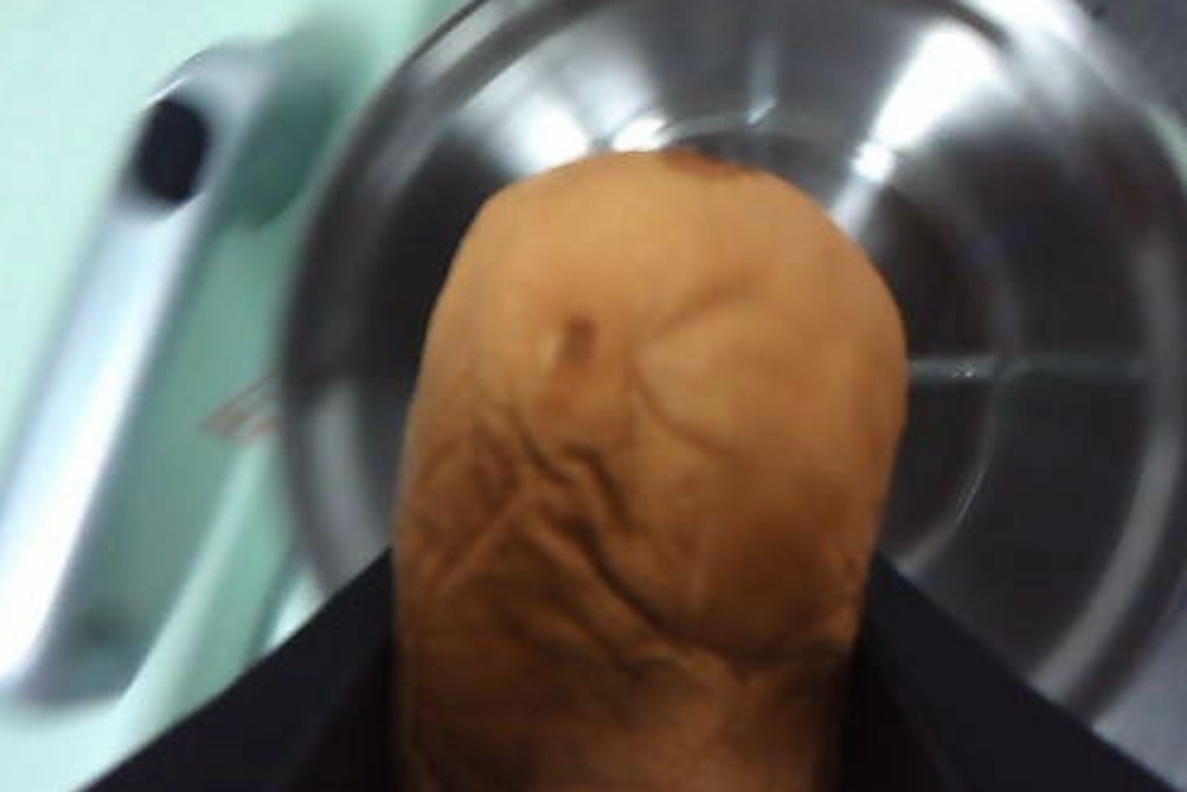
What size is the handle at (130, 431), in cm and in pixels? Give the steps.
True span ≈ 13.9 cm
Edges: (28, 701), (279, 41)
Span in the image = √((279 − 28)² + (701 − 41)²) = 706 px
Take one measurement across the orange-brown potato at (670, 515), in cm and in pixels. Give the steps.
True span ≈ 3.9 cm
Edges: (398, 515), (880, 515)
Span in the image = 880 − 398 = 482 px
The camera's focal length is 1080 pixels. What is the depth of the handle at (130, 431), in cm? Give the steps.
Distance from the camera = focal length × true span / span in the image = 1080 × 13.9 / 706 = 21.3 cm
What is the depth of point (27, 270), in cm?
24.6
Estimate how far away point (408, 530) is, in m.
0.089
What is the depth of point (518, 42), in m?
0.175
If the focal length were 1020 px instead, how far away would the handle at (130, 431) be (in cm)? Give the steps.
Distance from the camera = focal length × true span / span in the image = 1020 × 13.9 / 706 = 20.1 cm
